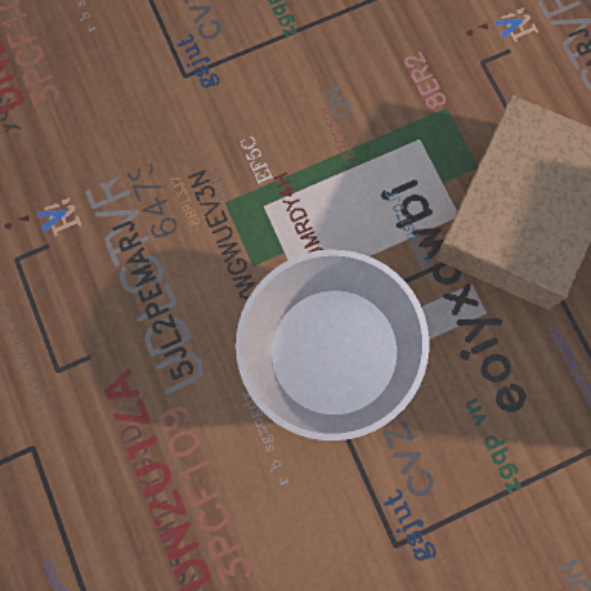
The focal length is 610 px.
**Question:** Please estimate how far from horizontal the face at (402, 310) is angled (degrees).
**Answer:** 73

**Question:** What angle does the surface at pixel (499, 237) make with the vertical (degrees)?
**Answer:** 90

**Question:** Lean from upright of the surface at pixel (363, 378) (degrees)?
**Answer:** 90

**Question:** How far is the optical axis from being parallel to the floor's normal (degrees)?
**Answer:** 14

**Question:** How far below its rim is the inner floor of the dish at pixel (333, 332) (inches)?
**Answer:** 1

